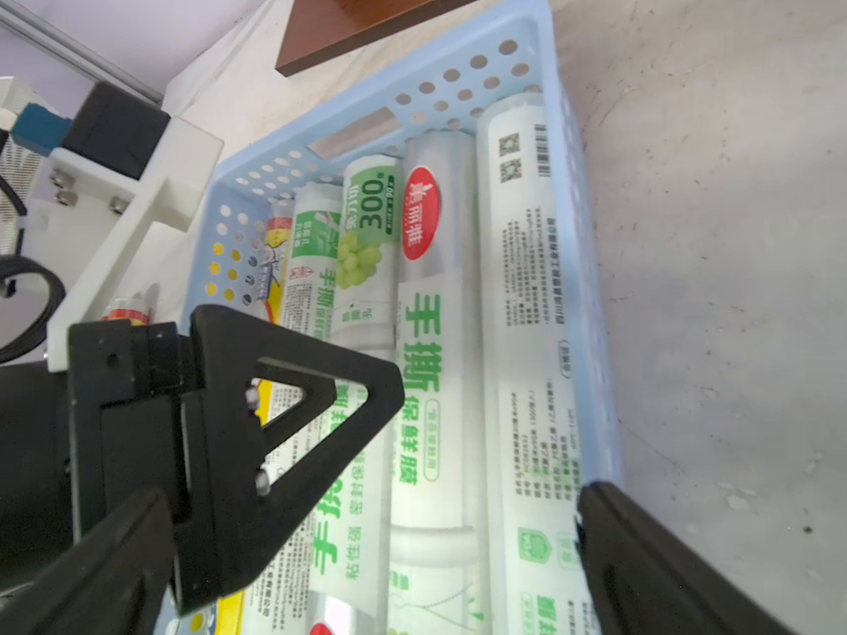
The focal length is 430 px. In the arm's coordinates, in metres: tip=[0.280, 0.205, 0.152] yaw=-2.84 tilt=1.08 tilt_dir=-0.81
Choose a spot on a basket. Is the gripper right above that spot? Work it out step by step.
Basket: pixel (495, 58)
Going straight down, the gripper lands at: (525, 501)
Error right in the picture ≈ 0.020 m (measured in the arm's xy plane; from this camera angle, the point appears left of the landing spot)
Error up in the picture ≈ 0.179 m
Picture right, in the arm's axes = (cos(yaw), sin(yaw)) = (cos(-2.84), sin(-2.84)) = (-0.955, -0.297)
Picture up, in the arm's axes = (-sin(yaw), cos(yaw)) = (0.297, -0.955)
Move = error right * picture right + error up * picture up = 0.020 * (-0.955, -0.297) + 0.179 * (0.297, -0.955) = (0.034, -0.177) m
New position = tip + move = (0.280, 0.205) + (0.034, -0.177) = (0.314, 0.028) m
Distance to move = sqrt(0.034^2 + (-0.177)^2) = 0.180 m
Lined up (within 0.02 m)? 0.180 >= 0.02, so no
